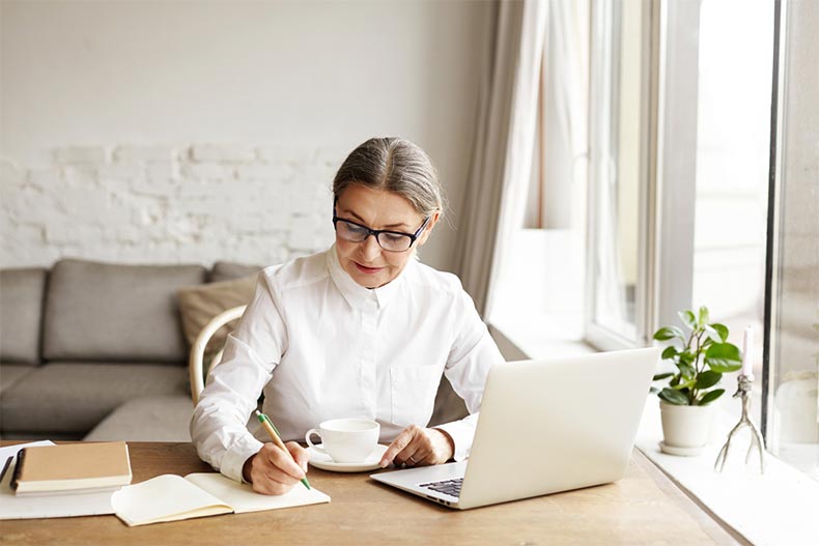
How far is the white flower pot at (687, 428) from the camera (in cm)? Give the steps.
Endpoints: (686, 405), (686, 456)
Real size ≈ 9.9 cm
Apparent size = 456 − 405 = 51 px
Focal length ≈ 910 px
Distance from the camera = focal length × real size / apparent size = 910 × 9.9 / 51 = 176.6 cm
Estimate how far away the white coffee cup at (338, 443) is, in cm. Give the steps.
Endpoints: (305, 438), (379, 438)
Real size ≈ 11.1 cm
Apparent size = 379 − 305 = 74 px
Distance from the camera = focal length × real size / apparent size = 910 × 11.1 / 74 = 136.5 cm
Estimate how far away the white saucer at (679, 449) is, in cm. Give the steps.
Endpoints: (659, 448), (702, 452)
Real size ≈ 8.5 cm
Apparent size = √((702 − 659)² + (452 − 448)²) = 43 px
Distance from the camera = focal length × real size / apparent size = 910 × 8.5 / 43 = 179.9 cm
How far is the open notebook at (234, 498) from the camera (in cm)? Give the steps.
Endpoints: (114, 515), (319, 490)
Real size ≈ 27.6 cm
Apparent size = √((319 − 114)² + (515 − 490)²) = 207 px
Distance from the camera = focal length × real size / apparent size = 910 × 27.6 / 207 = 121.3 cm
